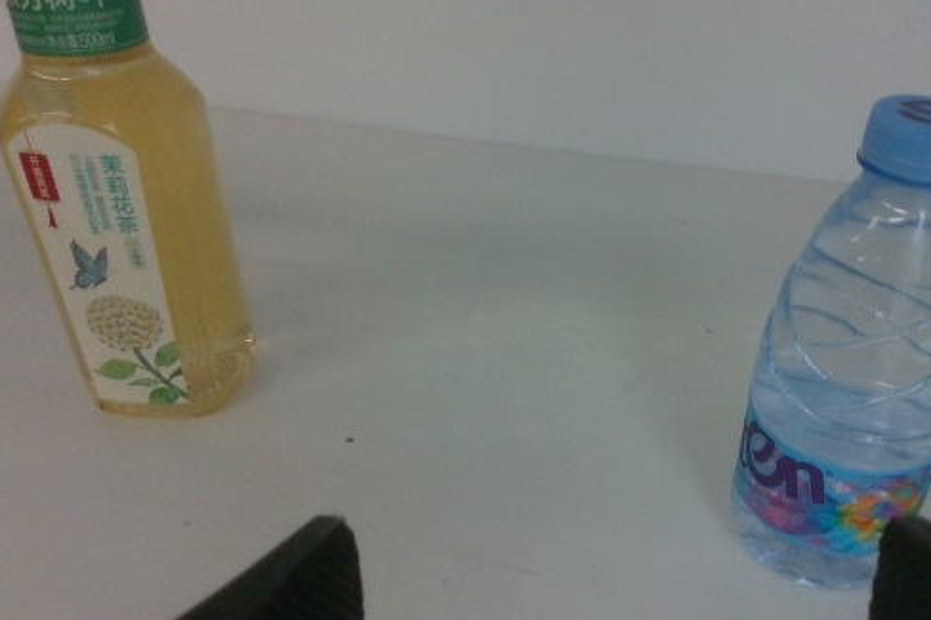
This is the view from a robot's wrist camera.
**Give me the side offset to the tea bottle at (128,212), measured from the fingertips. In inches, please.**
6.4 inches to the left, roughly.

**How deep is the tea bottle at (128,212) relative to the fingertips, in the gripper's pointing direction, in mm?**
198 millimeters ahead.

